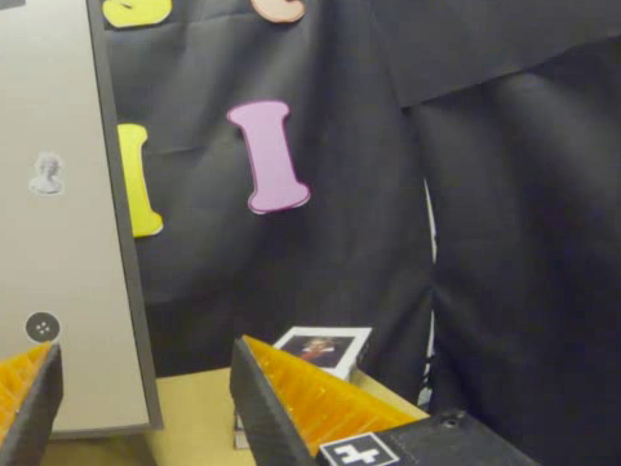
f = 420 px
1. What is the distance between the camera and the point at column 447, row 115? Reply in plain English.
780 mm from the camera.
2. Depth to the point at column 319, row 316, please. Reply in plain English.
The camera is 985 mm from the point at column 319, row 316.
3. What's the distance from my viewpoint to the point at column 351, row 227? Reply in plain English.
Somewhere near 1001 mm.
